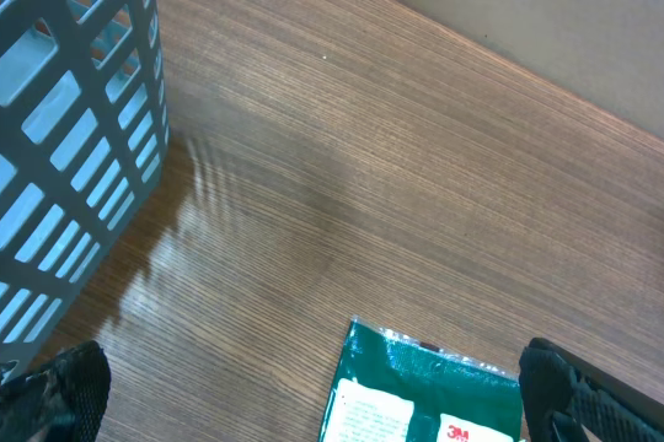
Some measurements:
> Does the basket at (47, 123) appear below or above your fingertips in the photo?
above
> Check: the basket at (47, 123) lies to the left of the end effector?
yep
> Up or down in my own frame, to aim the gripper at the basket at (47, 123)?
up
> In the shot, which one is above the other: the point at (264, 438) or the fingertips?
the fingertips
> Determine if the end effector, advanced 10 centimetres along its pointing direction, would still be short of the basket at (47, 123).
nope
